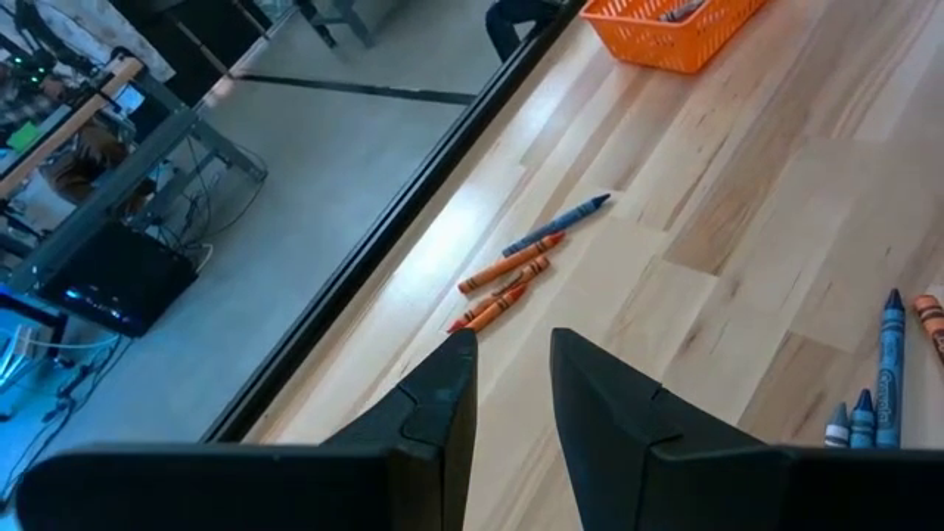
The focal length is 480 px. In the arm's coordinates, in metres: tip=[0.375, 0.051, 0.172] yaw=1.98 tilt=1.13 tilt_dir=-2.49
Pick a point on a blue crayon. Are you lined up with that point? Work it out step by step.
Blue crayon: pixel (575, 214)
Spot straight below the gripper: (669, 526)
Error right in the picture ≈ -0.011 m
Error up in the picture ≈ 0.212 m
Picture right, in the arm's axes = (cos(yaw), sin(yaw)) = (cos(1.98), sin(1.98)) = (-0.398, 0.917)
Picture up, in the arm's axes = (-sin(yaw), cos(yaw)) = (-0.917, -0.398)
Move = error right × picture right + error up × picture up = -0.011 × (-0.398, 0.917) + 0.212 × (-0.917, -0.398) = (-0.190, -0.094) m
New position = tip + move = (0.375, 0.051) + (-0.190, -0.094) = (0.185, -0.043) m
Distance to move = √((-0.190)² + (-0.094)²) = 0.212 m
Lined up (within 0.02 m)? 0.212 ≥ 0.02, so no
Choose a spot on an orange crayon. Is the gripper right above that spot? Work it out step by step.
Orange crayon: pixel (503, 266)
Spot straight below the gripper: (669, 526)
Error right in the picture ≈ -0.072 m
Error up in the picture ≈ 0.187 m
Picture right, in the arm's axes = (cos(yaw), sin(yaw)) = (cos(1.98), sin(1.98)) = (-0.398, 0.917)
Picture up, in the arm's axes = (-sin(yaw), cos(yaw)) = (-0.917, -0.398)
Move = error right × picture right + error up × picture up = -0.072 × (-0.398, 0.917) + 0.187 × (-0.917, -0.398) = (-0.143, -0.140) m
New position = tip + move = (0.375, 0.051) + (-0.143, -0.140) = (0.232, -0.089) m
Distance to move = √((-0.143)² + (-0.140)²) = 0.200 m
Lined up (within 0.02 m)? 0.200 ≥ 0.02, so no
